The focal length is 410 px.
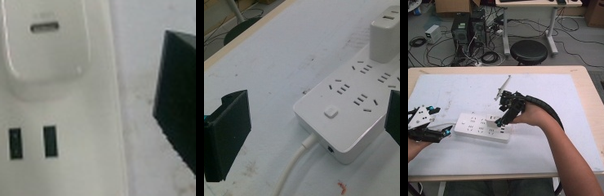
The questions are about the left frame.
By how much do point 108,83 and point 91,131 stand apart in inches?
0.80

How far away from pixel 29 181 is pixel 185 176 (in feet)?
0.254

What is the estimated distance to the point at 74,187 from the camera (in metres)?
0.163

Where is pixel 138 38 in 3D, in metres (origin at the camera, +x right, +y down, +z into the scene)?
(0.018, -0.029, 0.207)

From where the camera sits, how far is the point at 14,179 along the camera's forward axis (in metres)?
0.160

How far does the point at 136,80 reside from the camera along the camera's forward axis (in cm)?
20.4

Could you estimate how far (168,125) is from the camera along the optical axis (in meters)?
0.121

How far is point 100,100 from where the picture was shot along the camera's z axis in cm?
16.9

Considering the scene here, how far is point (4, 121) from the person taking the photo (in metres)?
0.162

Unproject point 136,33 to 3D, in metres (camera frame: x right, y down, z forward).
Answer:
(0.018, -0.032, 0.207)

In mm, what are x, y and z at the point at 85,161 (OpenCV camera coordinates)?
(-5, 25, 165)

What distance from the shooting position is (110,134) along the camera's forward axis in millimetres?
168

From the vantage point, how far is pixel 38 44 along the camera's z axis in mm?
166

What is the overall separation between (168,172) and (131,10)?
0.259 ft

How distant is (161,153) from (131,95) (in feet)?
0.098

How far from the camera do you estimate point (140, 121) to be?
202mm
